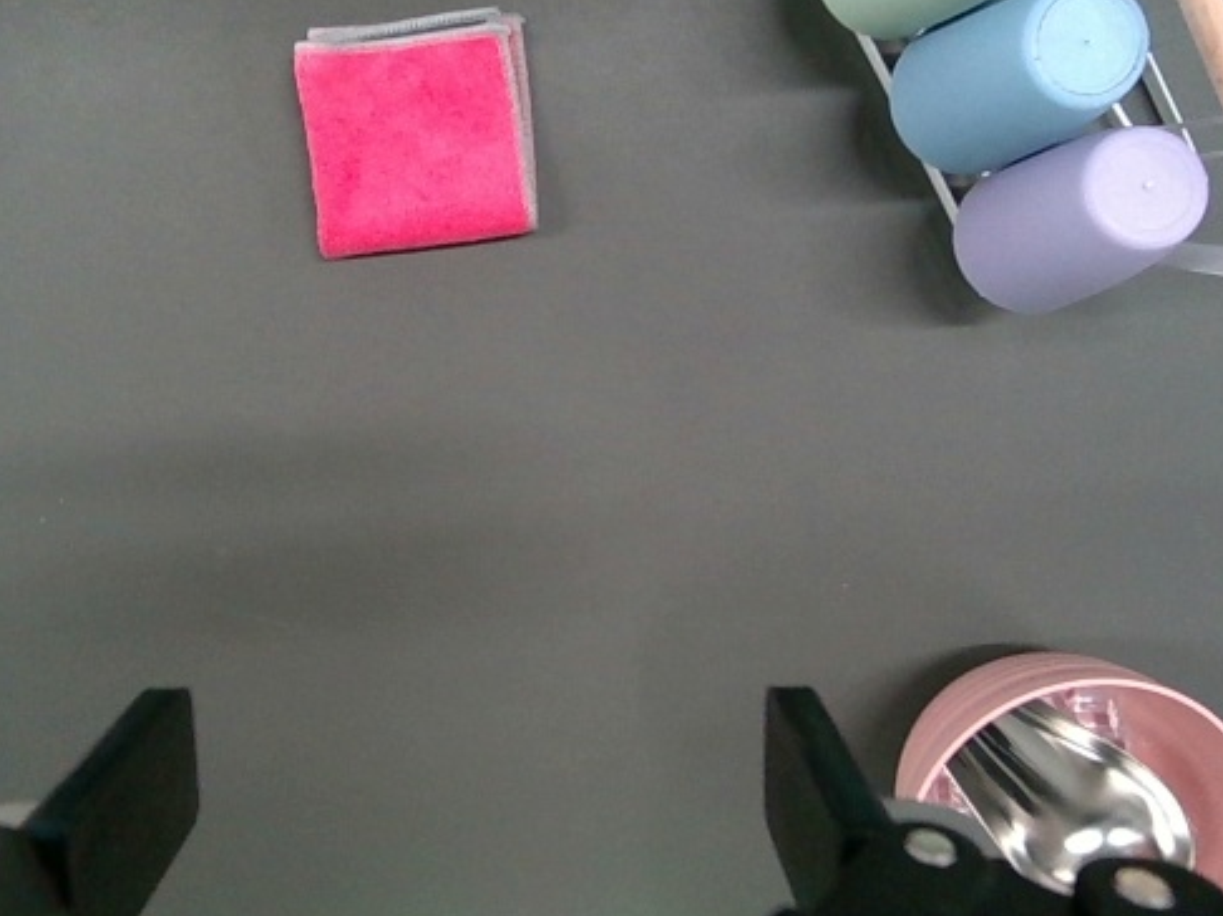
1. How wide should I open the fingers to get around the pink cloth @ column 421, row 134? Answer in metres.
Approx. 0.123 m
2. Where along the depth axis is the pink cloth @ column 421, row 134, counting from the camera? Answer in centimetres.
Approx. 52.7 cm
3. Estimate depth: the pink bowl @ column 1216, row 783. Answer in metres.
Approx. 0.542 m
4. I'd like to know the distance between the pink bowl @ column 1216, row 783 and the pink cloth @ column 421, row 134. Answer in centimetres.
Approx. 57.2 cm
